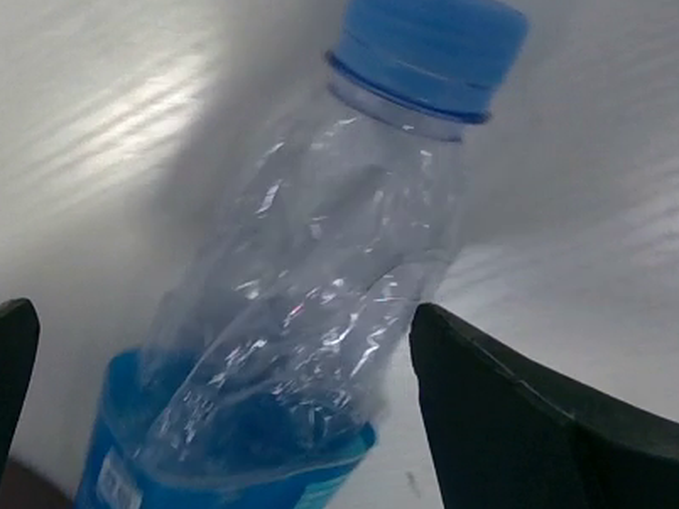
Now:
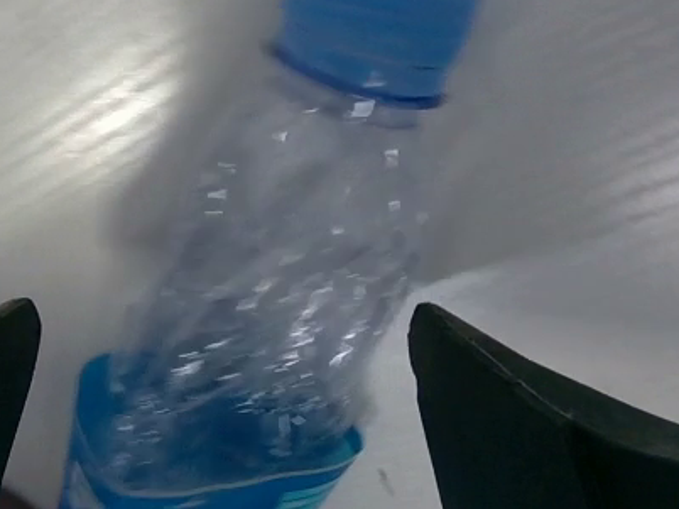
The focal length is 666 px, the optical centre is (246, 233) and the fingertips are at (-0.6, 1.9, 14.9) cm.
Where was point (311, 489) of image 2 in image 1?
[328, 481]
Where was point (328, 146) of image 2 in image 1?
[376, 156]
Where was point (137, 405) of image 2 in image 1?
[178, 398]
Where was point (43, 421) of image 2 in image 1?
[63, 415]
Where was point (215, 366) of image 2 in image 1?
[255, 362]
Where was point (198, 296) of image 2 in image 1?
[240, 296]
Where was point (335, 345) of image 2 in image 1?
[363, 343]
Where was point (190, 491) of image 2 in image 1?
[221, 481]
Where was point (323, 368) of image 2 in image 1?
[350, 364]
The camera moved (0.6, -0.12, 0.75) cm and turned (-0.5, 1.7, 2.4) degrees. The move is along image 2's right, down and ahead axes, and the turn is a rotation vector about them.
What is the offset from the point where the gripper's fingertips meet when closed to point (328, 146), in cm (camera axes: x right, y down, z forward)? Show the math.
In image 1: (376, 156)
Lens distortion: small
With the camera's turn undone = (376, 156) rotated by (0.5, -1.7, -2.4) degrees = (352, 146)
Parallax in x = 352 - 328 = 24 px
Pixels from centre = 352 - 246 = 106 px
Depth = (focal length * move right - pixels from centre * move ahead) / parallax = (666 * 0.6 - 106 * 0.75) / 24 = (399.6 - 79.5) / 24 = 320.1 / 24 = 13.3 cm
Right of the camera = (x - centre x) * depth / focal length = (328 - 246) * 13.3 / 666 = 1.6 cm
Down from the camera = (y - centre y) * depth / focal length = (146 - 233) * 13.3 / 666 = -1.7 cm
Offset = (right, down, depth) - fingertips = (1.6, -1.7, 13.3) - (-0.6, 1.9, 14.9) = (2.2, -3.6, -1.6) cm
Would the fingertips close on that exact spot? no
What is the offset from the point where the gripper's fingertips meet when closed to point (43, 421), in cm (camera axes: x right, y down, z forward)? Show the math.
In image 1: (63, 415)
Lens distortion: small
With the camera's turn undone = (63, 415) rotated by (0.5, -1.7, -2.4) degrees = (50, 418)
Parallax in x = 50 - 43 = 7 px, too small to triangulate
Depth by eye ~ 21.7 cm
Right of the camera = (x - centre x) * depth / focal length = (43 - 246) * 21.7 / 666 = -6.6 cm
Down from the camera = (y - centre y) * depth / focal length = (421 - 233) * 21.7 / 666 = 6.1 cm
Offset = (right, down, depth) - fingertips = (-6.6, 6.1, 21.7) - (-0.6, 1.9, 14.9) = (-6.0, 4.2, 6.8) cm
Would the fingertips close on that exact spot? no
